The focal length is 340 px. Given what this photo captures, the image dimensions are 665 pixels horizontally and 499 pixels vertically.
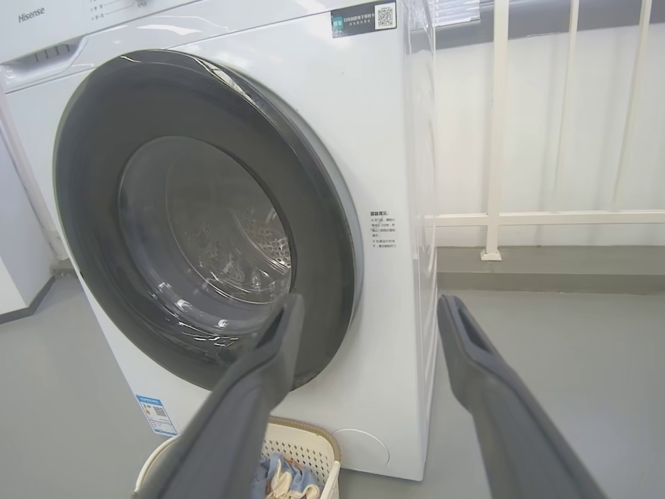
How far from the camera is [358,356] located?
47.0 cm

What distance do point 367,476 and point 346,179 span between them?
517mm

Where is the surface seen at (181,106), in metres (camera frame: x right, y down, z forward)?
(-0.165, -0.157, 0.383)

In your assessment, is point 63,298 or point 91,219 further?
point 63,298

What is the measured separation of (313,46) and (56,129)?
0.40 metres

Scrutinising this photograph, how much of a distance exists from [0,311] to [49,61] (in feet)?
4.56

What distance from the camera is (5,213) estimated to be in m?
1.39

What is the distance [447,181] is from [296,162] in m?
0.89

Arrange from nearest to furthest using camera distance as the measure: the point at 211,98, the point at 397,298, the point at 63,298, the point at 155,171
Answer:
the point at 211,98, the point at 397,298, the point at 155,171, the point at 63,298

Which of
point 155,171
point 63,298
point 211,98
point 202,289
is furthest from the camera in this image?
point 63,298

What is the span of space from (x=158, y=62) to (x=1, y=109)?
64.66 inches

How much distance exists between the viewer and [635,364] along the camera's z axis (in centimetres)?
71.7

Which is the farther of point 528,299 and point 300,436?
point 528,299

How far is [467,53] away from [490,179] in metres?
0.37

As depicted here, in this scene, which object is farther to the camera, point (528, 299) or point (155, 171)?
point (528, 299)

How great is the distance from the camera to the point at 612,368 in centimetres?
72.0

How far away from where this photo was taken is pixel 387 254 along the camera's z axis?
1.302ft

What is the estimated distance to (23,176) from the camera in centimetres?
153.6

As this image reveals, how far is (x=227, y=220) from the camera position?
502 mm

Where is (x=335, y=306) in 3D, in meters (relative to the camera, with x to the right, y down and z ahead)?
(0.004, 0.067, 0.395)

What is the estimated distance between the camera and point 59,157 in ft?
1.56

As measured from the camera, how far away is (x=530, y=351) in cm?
81.8

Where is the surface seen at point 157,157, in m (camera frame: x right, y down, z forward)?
(-0.236, -0.124, 0.475)
